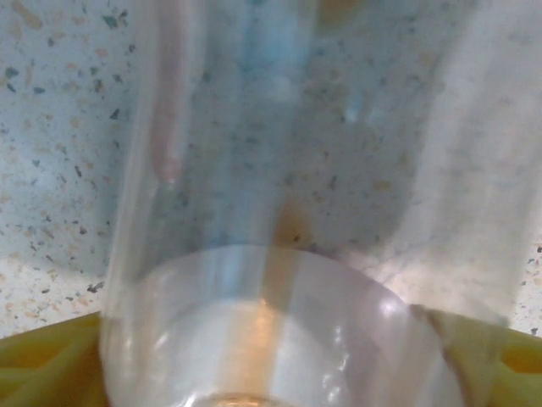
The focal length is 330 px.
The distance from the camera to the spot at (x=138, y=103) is 3 in.
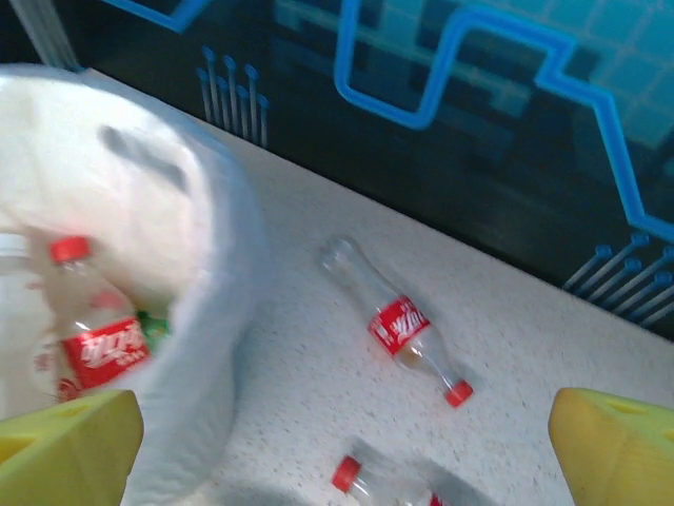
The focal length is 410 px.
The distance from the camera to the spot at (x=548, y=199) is 19 in.
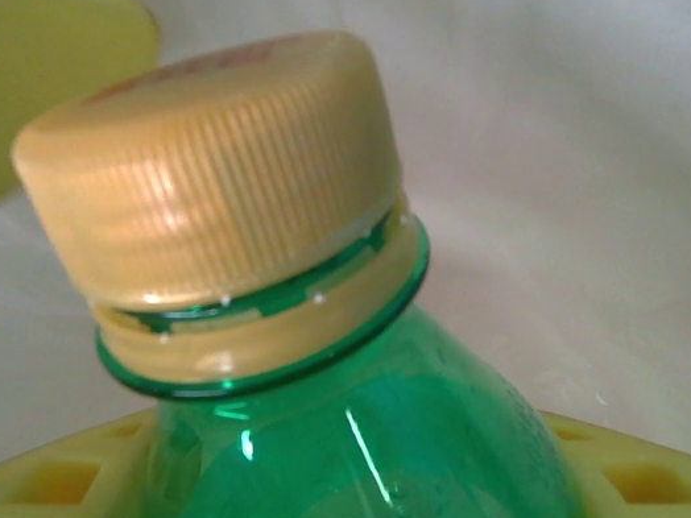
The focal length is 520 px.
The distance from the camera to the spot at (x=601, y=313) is 13 in.
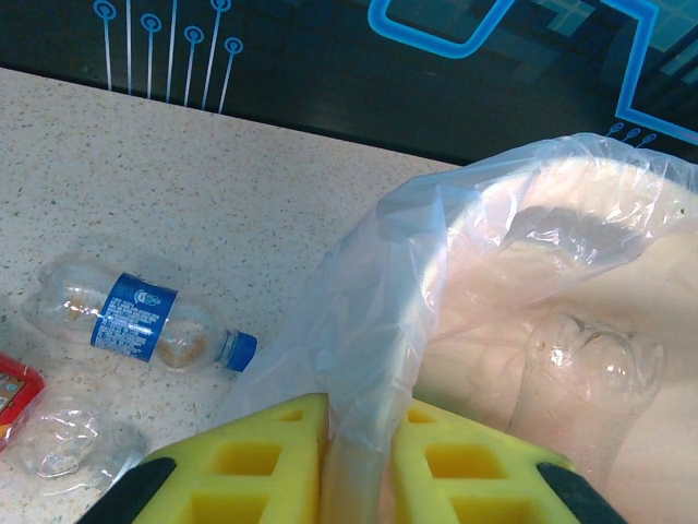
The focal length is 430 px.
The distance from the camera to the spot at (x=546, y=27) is 17 in.
